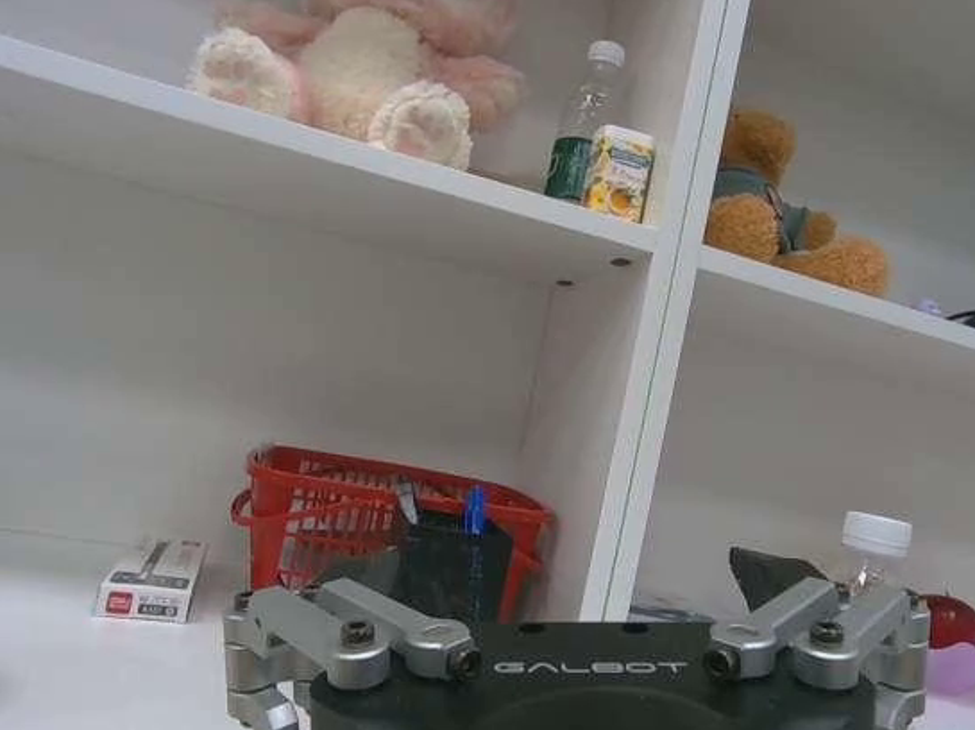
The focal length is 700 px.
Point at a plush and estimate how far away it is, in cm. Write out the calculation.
Location: (383, 63)
Endpoints: (226, 3), (520, 79)
Apparent span = sqrt((520 - 226)^2 + (79 - 3)^2) = 304 px
True span ≈ 24.3 cm
Depth = focal length * true span / apparent span = 700 * 24.3 / 304 = 56.0 cm
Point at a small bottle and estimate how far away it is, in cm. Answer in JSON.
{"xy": [589, 108], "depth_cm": 60.1}
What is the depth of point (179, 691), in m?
0.394
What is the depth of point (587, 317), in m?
0.626
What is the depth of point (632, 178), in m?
0.542
